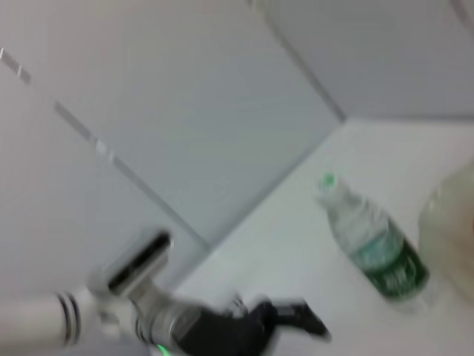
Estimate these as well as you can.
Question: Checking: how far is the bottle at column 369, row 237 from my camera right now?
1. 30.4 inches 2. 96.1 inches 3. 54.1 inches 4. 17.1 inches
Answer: 4

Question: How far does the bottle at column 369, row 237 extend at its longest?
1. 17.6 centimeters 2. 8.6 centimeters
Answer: 1

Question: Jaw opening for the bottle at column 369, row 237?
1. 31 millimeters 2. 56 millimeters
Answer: 2

